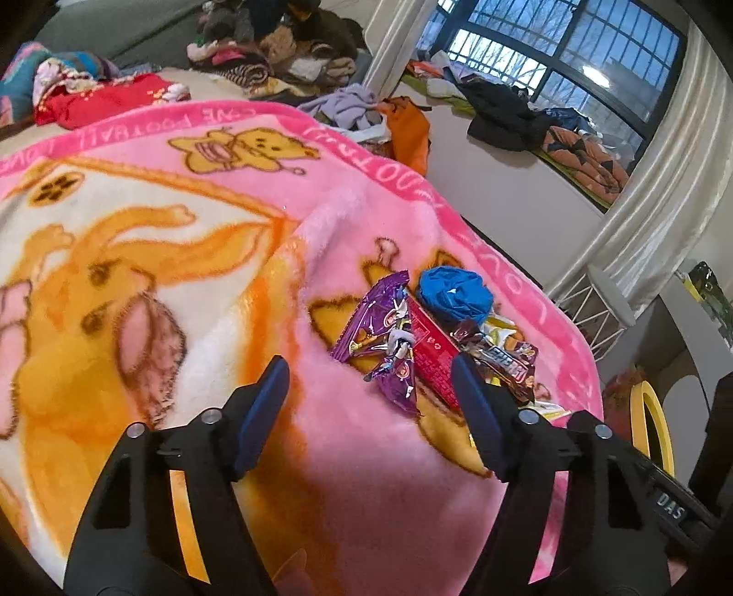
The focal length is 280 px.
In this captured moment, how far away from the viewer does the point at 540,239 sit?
1270 millimetres

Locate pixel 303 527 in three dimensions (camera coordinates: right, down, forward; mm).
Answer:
(-28, 105, 92)

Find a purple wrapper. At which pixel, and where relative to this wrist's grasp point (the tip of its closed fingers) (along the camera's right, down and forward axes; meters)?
(380,330), offset (0.008, -0.014, 0.025)

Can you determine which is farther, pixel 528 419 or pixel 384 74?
pixel 384 74

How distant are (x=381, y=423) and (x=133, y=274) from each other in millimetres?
184

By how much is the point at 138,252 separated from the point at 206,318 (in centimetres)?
8.7

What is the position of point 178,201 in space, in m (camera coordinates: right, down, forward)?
(-0.175, -0.085, 0.212)

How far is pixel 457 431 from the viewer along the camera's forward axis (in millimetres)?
163

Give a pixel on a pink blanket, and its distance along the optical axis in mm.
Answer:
[366,481], 115 mm

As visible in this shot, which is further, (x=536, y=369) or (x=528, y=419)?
(x=536, y=369)

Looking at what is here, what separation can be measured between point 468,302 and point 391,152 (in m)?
1.279

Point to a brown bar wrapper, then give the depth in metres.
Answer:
(504, 358), 0.176 metres

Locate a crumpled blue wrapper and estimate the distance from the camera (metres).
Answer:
(453, 293), 0.215 metres

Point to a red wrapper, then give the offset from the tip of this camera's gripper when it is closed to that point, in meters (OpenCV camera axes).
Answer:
(430, 358), offset (0.040, 0.006, 0.039)

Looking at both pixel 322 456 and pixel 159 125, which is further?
pixel 159 125

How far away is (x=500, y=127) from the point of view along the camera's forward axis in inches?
44.64

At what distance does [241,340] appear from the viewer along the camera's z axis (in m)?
0.132

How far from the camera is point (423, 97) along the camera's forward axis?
1358mm

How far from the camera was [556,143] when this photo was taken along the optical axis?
3.320 ft

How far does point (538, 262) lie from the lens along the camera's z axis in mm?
1318

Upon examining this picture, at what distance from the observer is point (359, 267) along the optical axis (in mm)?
233

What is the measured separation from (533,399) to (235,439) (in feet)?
0.629
